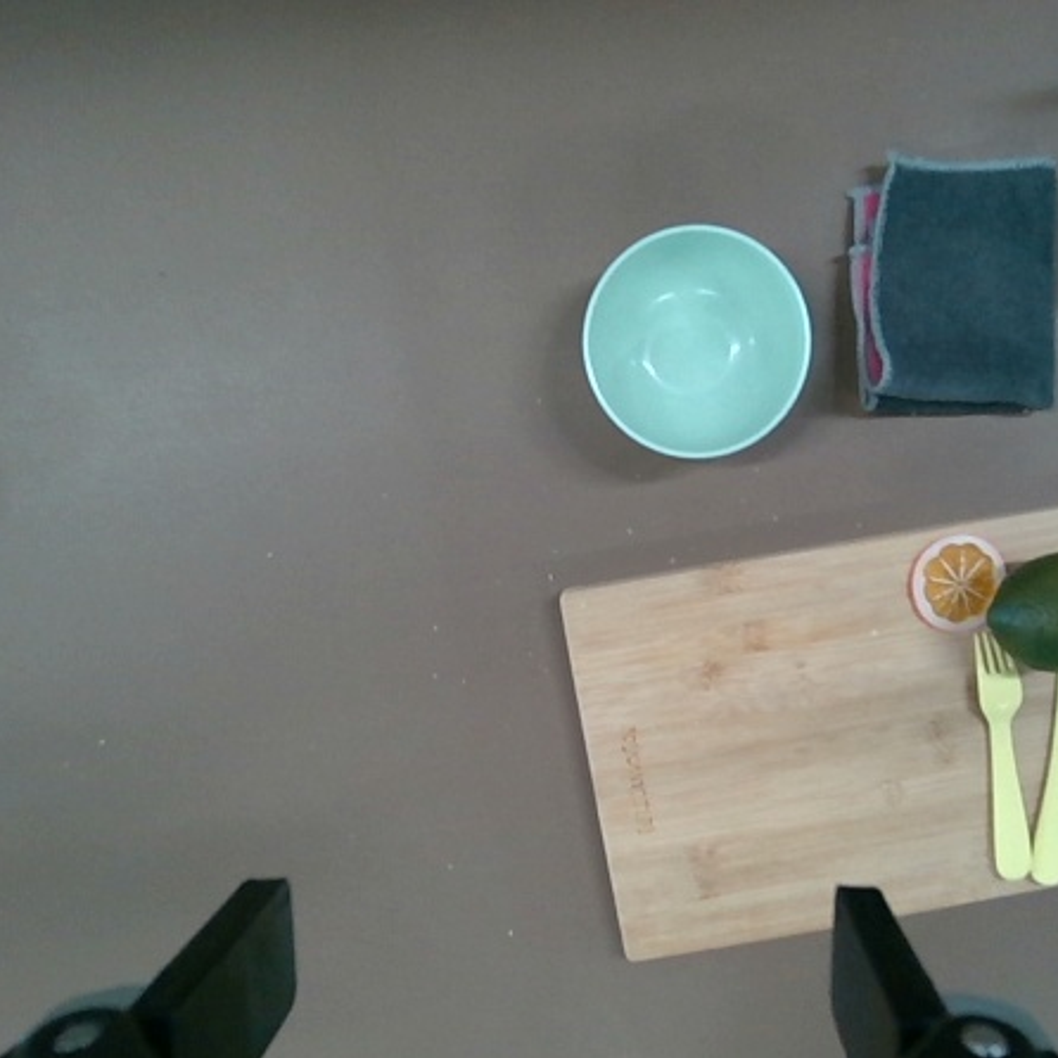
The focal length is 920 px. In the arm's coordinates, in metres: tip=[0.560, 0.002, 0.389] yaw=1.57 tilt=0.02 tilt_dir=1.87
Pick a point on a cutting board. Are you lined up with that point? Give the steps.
Cutting board: pixel (786, 729)
Where the gripper would land: (597, 603)
Gap right in the picture: about 0.112 m
Gap up in the picture: about -0.079 m
Picture right, in the arm's axes = (cos(yaw), sin(yaw)) = (cos(1.57), sin(1.57)) = (0.001, 1.000)
Picture up, in the arm's axes = (-sin(yaw), cos(yaw)) = (-1.000, 0.001)
Move = gap right * picture right + gap up * picture up = 0.112 * (0.001, 1.000) + (-0.079) * (-1.000, 0.001) = (0.079, 0.112) m
New position = tip + move = (0.560, 0.002) + (0.079, 0.112) = (0.639, 0.114) m
Distance to move = sqrt(0.079^2 + 0.112^2) = 0.137 m
Lined up (within 0.02 m)? 0.137 >= 0.02, so no
